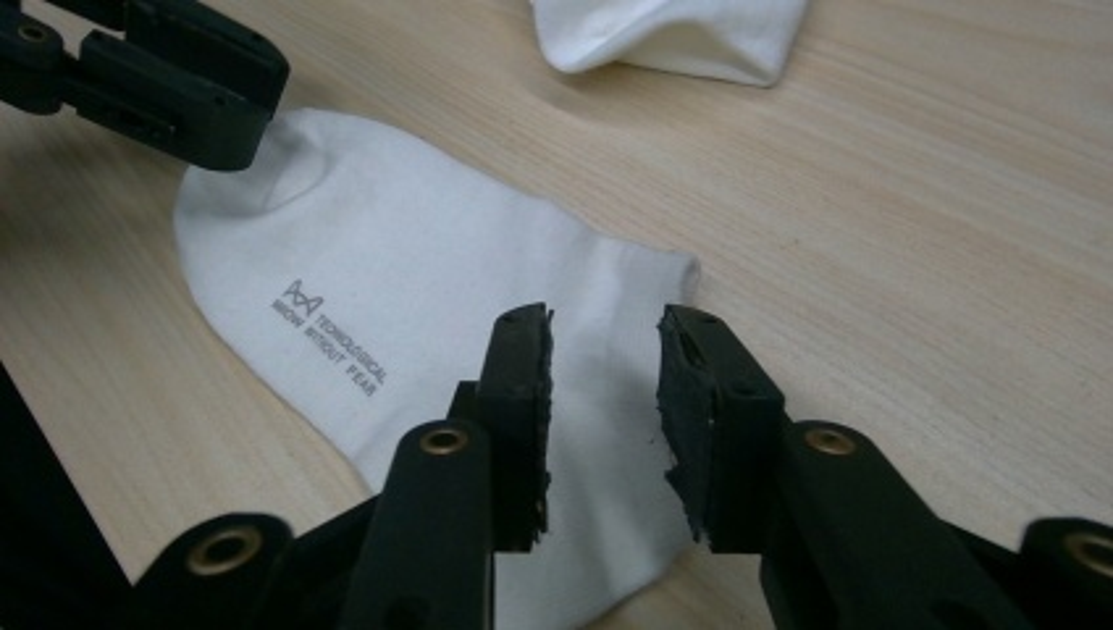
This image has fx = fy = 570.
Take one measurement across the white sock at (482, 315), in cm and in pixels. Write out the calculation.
Real size: about 8.3 cm
Edge pixels: (342, 451), (580, 221)
Size in pixels = sqrt((580 - 342)^2 + (451 - 221)^2) = 331 px
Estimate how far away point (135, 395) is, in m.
0.16
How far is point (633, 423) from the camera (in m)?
0.13
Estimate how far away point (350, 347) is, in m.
0.15
